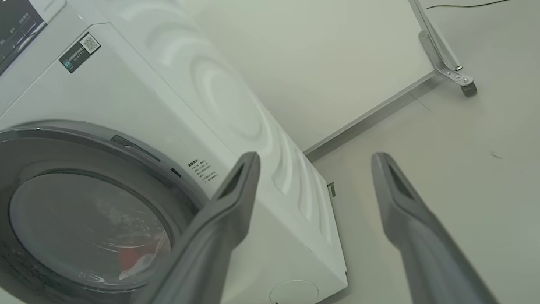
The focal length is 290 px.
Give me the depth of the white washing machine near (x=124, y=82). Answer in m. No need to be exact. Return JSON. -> {"result_m": 0.45}
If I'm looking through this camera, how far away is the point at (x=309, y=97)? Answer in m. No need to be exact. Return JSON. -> {"result_m": 1.13}
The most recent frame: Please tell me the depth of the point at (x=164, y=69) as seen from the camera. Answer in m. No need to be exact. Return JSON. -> {"result_m": 0.52}
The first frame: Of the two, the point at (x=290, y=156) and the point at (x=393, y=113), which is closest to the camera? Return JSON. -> {"result": "point at (x=290, y=156)"}
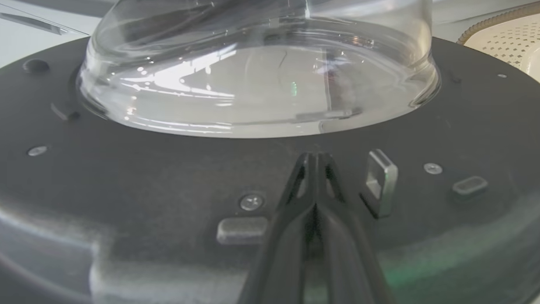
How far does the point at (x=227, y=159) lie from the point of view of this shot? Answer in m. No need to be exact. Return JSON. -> {"result_m": 0.14}
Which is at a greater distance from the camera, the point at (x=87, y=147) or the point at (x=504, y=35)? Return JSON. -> {"result": "point at (x=504, y=35)"}
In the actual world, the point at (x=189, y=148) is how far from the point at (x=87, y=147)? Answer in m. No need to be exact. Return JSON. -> {"result_m": 0.05}
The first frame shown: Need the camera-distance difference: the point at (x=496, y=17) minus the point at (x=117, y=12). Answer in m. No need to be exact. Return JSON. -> {"result_m": 0.75}
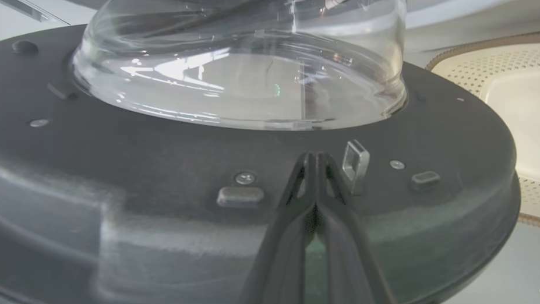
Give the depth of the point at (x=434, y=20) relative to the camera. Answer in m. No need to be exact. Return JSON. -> {"result_m": 0.36}
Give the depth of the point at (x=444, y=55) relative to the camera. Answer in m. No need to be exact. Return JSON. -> {"result_m": 0.44}
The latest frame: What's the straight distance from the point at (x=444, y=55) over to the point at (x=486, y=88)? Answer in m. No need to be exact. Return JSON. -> {"result_m": 0.11}
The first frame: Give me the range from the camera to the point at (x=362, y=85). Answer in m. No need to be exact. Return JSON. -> {"result_m": 1.11}
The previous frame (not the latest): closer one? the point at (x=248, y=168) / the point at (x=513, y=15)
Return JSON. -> {"result": "point at (x=248, y=168)"}
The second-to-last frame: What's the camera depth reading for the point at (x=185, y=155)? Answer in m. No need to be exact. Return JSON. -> {"result_m": 0.15}
